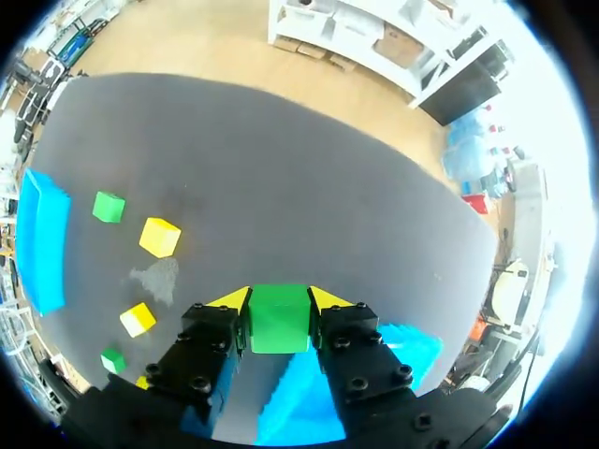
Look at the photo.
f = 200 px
- depth from camera for the spot at (242,73)
A) 184.9 centimetres
B) 27.0 centimetres
C) 51.3 centimetres
D) 97.4 centimetres
- D
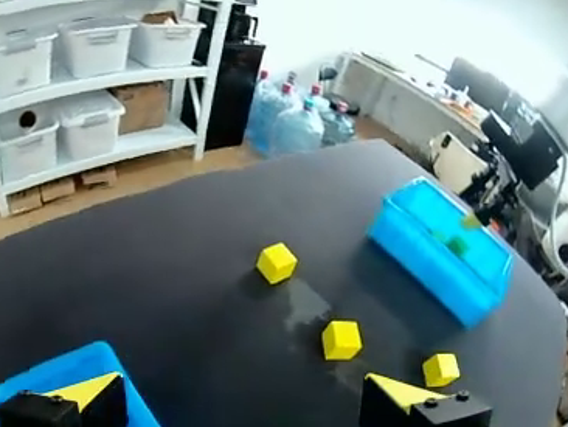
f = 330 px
- depth from camera for the spot at (236,371)
A) 27.5 centimetres
B) 52.0 centimetres
C) 14.6 centimetres
D) 98.3 centimetres
- A
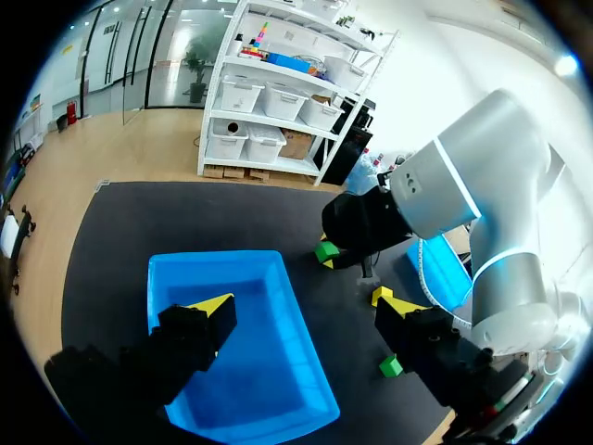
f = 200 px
- depth from camera for the spot at (256,103)
A) 198.2 centimetres
B) 130.6 centimetres
C) 300.6 centimetres
D) 86.1 centimetres
- B
